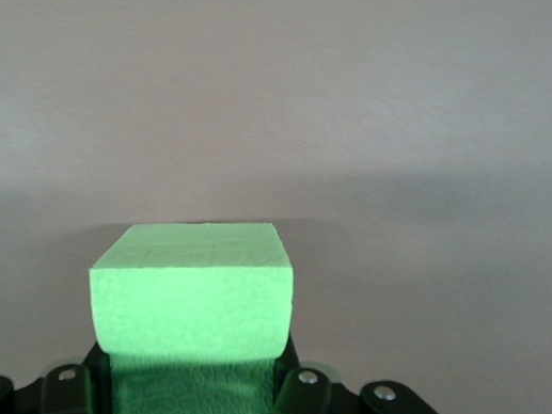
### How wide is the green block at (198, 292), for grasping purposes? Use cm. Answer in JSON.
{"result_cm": 6.0}

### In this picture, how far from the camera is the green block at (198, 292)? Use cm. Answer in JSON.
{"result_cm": 12.3}

